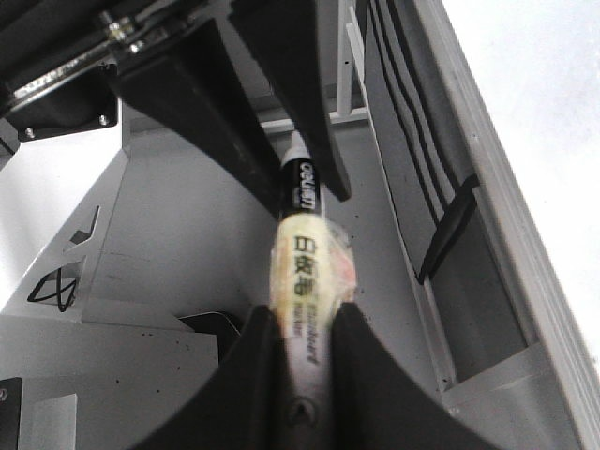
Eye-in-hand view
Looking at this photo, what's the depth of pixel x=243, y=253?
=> Roughly 1204 millimeters.
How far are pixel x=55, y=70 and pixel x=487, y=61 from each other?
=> Roughly 263 millimeters.
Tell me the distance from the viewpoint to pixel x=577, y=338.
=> Roughly 233 millimeters.
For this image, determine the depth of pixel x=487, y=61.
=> Roughly 303 millimeters.
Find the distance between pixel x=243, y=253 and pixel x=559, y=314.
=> Roughly 1007 millimeters.
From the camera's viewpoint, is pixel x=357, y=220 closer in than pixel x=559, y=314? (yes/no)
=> No.
